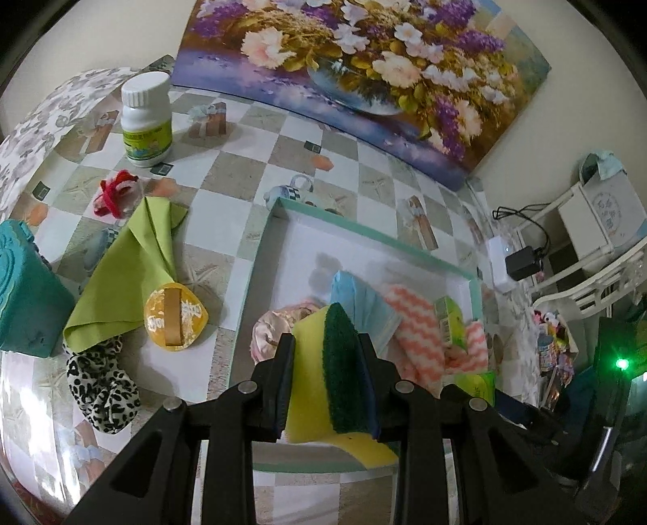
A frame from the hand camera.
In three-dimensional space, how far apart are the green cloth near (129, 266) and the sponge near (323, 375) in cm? 18.2 cm
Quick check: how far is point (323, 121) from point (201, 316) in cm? 34.9 cm
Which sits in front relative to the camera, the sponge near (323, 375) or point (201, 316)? the sponge near (323, 375)
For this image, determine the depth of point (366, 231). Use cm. 25.5 cm
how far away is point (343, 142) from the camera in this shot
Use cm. 34.6 cm
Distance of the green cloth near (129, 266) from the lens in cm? 16.1 cm
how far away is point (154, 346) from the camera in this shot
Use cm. 15.9 cm
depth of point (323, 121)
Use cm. 34.9 cm
